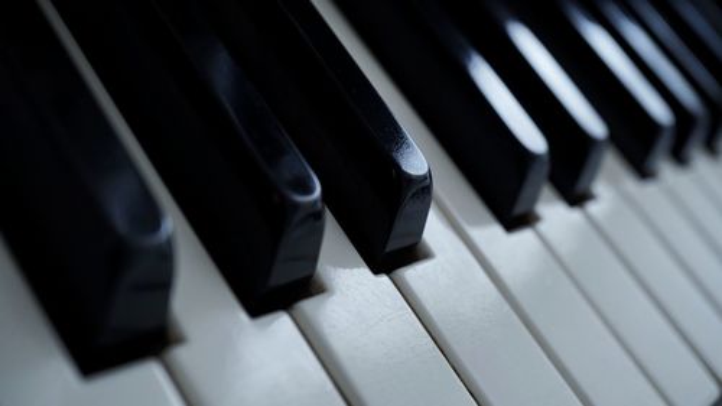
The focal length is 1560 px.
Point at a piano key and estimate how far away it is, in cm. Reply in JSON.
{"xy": [470, 311], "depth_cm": 31.4}
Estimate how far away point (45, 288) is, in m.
0.25
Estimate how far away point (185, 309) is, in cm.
26.5
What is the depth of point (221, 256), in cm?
27.8
